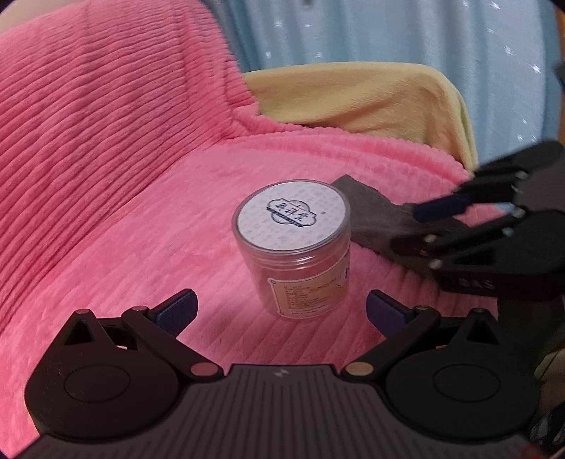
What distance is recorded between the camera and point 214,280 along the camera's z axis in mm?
256

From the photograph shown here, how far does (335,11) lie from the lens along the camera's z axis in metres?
0.472

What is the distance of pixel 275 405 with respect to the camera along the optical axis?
49mm

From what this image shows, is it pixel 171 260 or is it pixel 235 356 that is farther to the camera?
pixel 171 260

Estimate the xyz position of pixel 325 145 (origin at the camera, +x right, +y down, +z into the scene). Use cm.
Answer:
(7.4, -15.0, 43.5)

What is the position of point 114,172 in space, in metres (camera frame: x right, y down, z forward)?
(-0.287, -0.102, 0.379)

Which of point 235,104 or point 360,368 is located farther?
point 235,104

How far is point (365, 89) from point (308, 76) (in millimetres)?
122

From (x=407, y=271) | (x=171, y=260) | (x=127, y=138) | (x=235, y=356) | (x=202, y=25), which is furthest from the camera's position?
(x=202, y=25)

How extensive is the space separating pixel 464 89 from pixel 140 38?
696 millimetres

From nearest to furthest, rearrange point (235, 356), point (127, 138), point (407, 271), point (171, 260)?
point (235, 356) < point (407, 271) < point (171, 260) < point (127, 138)

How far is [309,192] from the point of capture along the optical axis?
200 millimetres

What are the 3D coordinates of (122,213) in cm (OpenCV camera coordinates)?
(-27.2, -3.1, 38.9)

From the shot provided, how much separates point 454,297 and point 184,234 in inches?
12.30

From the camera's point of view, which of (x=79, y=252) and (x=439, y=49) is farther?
(x=439, y=49)

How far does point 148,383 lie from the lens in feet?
0.167

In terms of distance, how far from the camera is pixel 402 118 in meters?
0.449

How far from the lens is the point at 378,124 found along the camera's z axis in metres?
0.483

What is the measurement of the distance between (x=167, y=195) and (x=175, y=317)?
0.349m

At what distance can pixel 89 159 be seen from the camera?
12.99 inches

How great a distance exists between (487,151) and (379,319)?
0.635 m

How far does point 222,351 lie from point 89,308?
18.7cm

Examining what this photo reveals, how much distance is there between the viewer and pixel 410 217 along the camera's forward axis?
0.781ft
